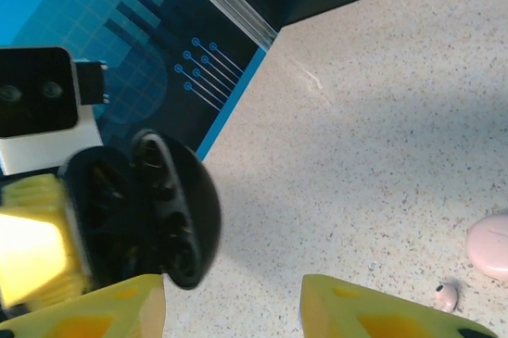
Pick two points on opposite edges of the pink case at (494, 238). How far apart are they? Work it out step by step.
True size ≈ 4.6 cm
Endpoints: (494, 215), (494, 278)
Apparent size = 278 - 215 = 63 px
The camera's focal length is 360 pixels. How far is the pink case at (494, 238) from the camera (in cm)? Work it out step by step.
Distance = focal length × true size / apparent size = 360 × 4.6 / 63 = 26.3 cm
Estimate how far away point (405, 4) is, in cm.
52.2
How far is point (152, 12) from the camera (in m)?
0.754
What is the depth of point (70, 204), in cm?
10.0
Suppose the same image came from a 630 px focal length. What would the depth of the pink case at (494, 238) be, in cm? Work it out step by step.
Distance = focal length × true size / apparent size = 630 × 4.6 / 63 = 46.0 cm
